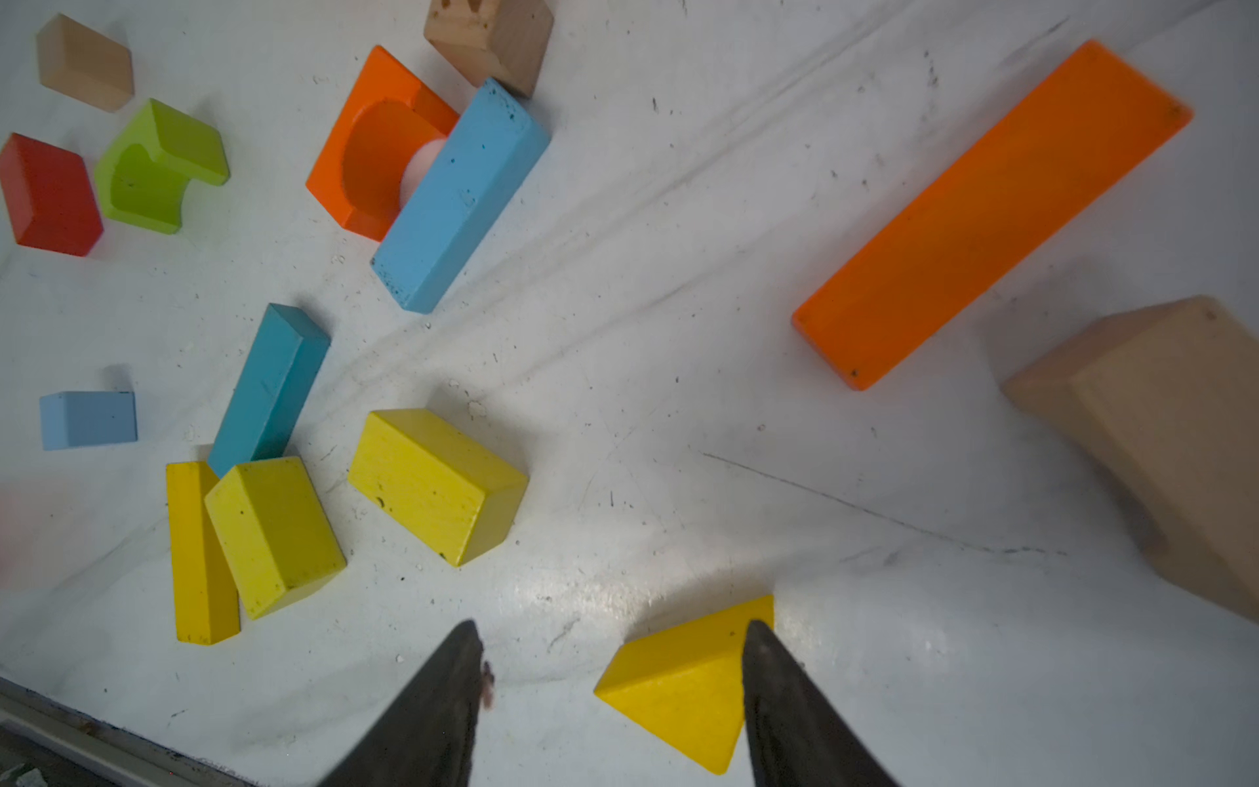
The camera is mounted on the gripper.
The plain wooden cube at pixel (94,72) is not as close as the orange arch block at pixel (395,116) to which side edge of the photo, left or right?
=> Right
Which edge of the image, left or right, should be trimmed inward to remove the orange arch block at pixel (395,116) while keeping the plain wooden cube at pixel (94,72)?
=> Right
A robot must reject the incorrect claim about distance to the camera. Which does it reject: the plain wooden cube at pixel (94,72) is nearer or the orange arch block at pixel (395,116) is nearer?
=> The plain wooden cube is nearer
